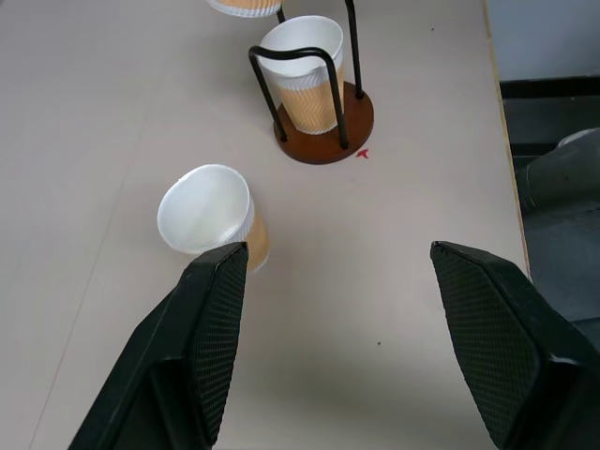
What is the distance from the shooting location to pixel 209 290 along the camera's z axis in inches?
2.83

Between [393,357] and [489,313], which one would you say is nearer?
[489,313]

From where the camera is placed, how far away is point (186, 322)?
65 millimetres

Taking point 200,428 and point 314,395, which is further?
point 314,395

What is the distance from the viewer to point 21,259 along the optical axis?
0.397 m

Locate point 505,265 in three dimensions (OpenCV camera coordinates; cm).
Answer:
(4.3, 0.8, 7.7)

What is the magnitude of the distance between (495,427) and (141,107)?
0.486 meters

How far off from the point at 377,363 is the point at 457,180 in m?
0.176

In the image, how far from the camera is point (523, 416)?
64mm

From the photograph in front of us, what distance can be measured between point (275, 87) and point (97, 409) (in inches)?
12.24

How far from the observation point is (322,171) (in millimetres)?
366

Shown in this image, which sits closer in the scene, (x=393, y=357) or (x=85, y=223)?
(x=393, y=357)

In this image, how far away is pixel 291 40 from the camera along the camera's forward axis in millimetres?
333

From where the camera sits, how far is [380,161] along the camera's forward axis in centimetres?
35.7

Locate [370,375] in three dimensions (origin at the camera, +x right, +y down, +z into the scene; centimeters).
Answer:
(5.4, 11.4, 28.3)

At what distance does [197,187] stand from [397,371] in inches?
8.29

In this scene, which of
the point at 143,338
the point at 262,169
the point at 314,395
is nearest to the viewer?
the point at 143,338

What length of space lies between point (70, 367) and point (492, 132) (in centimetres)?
44.6

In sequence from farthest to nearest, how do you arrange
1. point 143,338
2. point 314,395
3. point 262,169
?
point 262,169, point 314,395, point 143,338

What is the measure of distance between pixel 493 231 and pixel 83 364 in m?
0.378

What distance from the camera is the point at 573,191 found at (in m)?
0.485

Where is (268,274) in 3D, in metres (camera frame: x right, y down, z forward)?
(-0.028, 0.042, 0.333)

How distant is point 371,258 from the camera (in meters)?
0.321
